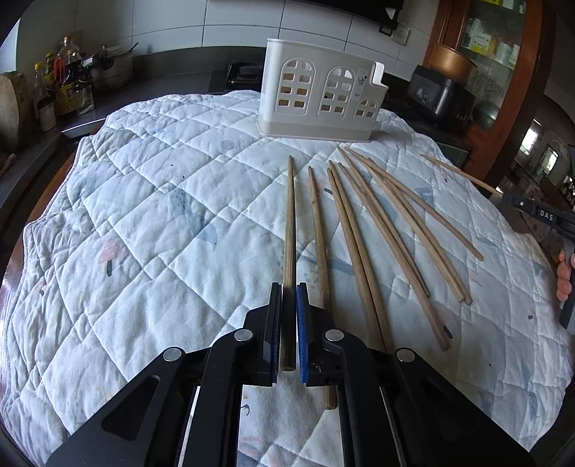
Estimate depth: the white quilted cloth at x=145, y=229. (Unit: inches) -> It's about 6.7 inches away.
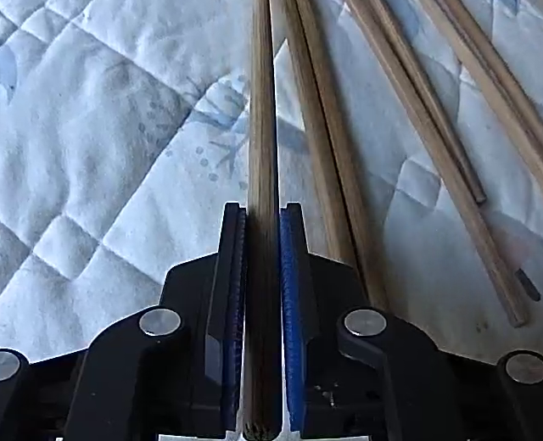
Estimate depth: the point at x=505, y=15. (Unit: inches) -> It's about 10.2 inches away.
